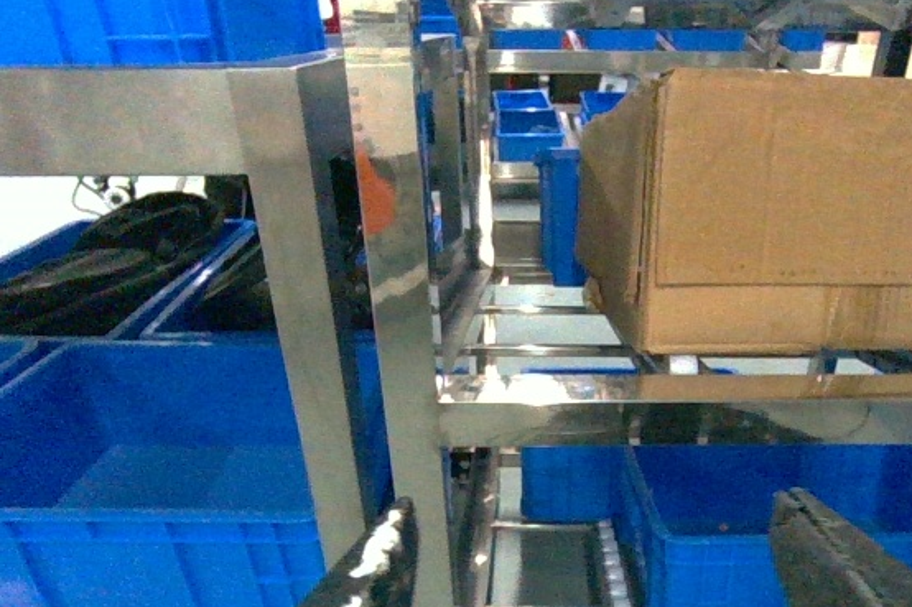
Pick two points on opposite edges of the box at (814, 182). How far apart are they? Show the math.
Physical size ≈ 19.3 cm
Endpoints: (810, 349), (818, 76)
Size in pixels = √((818 - 810)² + (349 - 76)²) = 273 px
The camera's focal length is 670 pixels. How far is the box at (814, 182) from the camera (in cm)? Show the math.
Distance from the camera = focal length × physical size / size in pixels = 670 × 19.3 / 273 = 47.4 cm
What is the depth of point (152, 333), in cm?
86.0
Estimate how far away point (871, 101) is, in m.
0.454
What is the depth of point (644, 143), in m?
0.474
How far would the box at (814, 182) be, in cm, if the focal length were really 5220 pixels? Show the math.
Distance from the camera = focal length × physical size / size in pixels = 5220 × 19.3 / 273 = 369.0 cm
